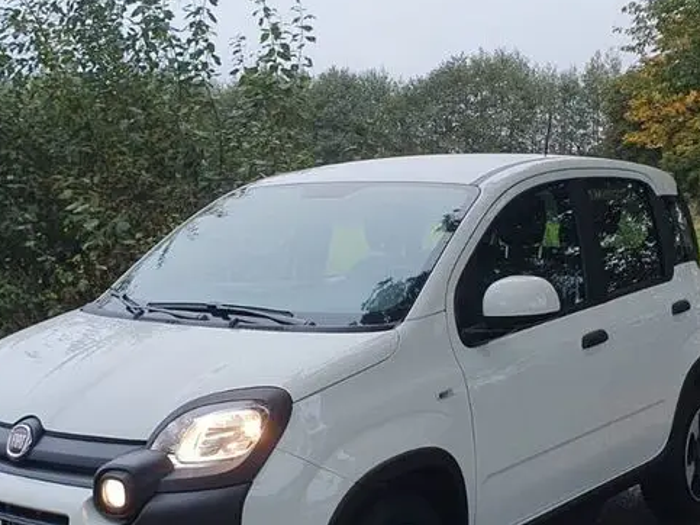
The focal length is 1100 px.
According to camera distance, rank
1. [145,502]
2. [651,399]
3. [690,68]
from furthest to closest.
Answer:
[690,68]
[651,399]
[145,502]

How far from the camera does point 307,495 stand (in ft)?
11.0

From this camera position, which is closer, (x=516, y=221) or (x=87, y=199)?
(x=516, y=221)

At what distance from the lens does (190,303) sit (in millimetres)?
4356

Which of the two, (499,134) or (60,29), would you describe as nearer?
(60,29)

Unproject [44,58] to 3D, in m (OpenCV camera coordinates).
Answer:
(-2.56, -1.70, 9.30)

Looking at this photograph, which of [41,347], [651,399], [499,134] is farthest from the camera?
[499,134]

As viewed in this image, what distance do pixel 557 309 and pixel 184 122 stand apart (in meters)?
6.01

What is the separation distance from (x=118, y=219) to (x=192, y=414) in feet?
19.5

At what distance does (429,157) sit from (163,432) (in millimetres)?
2326

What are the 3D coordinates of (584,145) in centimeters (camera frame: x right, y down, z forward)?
(1027, -508, 4838)

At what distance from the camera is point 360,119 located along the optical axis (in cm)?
3344

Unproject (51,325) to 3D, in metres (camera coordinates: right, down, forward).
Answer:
(-1.20, 0.26, 4.42)

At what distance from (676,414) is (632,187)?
3.74 feet

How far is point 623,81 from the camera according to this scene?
33.0m

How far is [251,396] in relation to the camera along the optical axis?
11.1ft

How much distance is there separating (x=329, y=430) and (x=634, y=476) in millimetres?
2222

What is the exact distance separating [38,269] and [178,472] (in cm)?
675

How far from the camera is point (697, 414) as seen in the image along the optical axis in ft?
18.7

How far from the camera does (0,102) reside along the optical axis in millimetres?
9239

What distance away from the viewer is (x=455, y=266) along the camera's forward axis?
416 centimetres

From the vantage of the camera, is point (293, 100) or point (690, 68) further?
point (690, 68)

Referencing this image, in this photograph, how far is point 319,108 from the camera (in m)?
11.5
